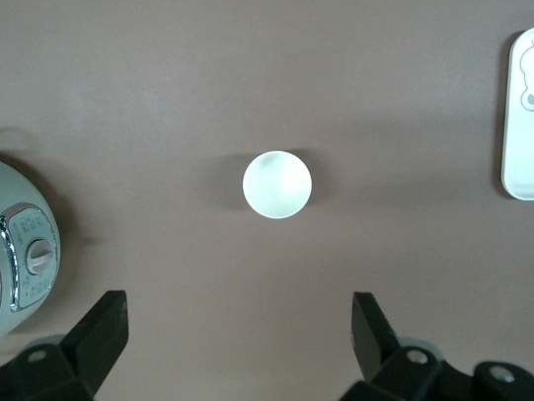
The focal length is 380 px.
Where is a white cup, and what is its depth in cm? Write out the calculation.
Pixel: (276, 179)
Edges: (252, 160), (301, 208)
Span in the image = sqrt((301 - 252)**2 + (208 - 160)**2) = 69 px
True span ~ 7.7 cm
Depth = focal length * true span / span in the image = 380 * 7.7 / 69 = 42.4 cm
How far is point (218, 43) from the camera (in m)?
0.491
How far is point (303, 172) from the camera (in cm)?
43.1
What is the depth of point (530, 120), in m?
0.497
